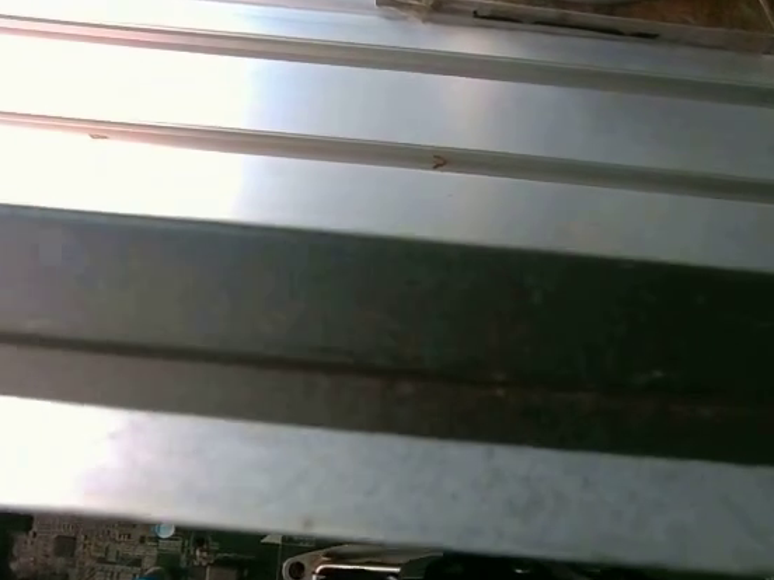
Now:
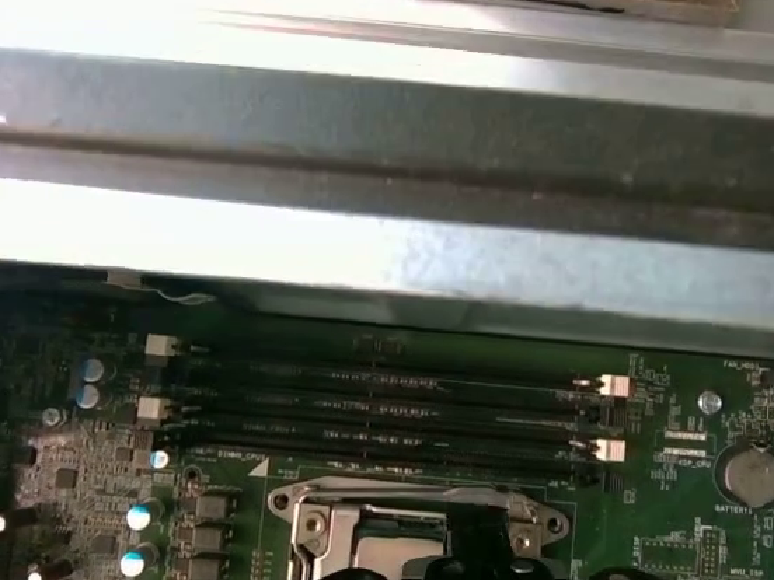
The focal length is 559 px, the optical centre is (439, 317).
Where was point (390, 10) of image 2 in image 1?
[409, 36]
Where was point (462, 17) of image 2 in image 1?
[485, 43]
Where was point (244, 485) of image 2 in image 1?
[257, 553]
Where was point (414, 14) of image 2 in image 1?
[434, 40]
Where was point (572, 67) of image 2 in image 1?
[603, 96]
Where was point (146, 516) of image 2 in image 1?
out of view
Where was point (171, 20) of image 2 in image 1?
[177, 47]
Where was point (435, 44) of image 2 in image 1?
[457, 71]
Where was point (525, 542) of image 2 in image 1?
out of view
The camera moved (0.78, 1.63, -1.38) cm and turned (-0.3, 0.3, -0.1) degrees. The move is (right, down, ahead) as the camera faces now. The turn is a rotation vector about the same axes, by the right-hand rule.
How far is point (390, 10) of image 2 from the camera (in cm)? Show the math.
In image 1: (409, 36)
Lens distortion: small
Without the rotation = (409, 36) rotated by (0.3, -0.3, 0.1) degrees = (406, 32)
Disparity in y = 32 - 10 = 22 px
Pixels from centre = 32 - 317 = -285 px
Depth = (focal length * move down - pixels from centre * move ahead) / disparity = (559 * 1.63 - (-285) * (-1.38)) / 22 = (911.17 - 393.3) / 22 = 517.87 / 22 = 23.5 cm
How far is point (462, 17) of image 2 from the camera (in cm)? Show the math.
In image 1: (485, 43)
Lens distortion: small
Without the rotation = (485, 43) rotated by (0.3, -0.3, 0.1) degrees = (483, 40)
Disparity in y = 40 - 17 = 23 px
Pixels from centre = 40 - 317 = -277 px
Depth = (focal length * move down - pixels from centre * move ahead) / disparity = (559 * 1.63 - (-277) * (-1.38)) / 23 = (911.17 - 382.26) / 23 = 528.91 / 23 = 23.0 cm
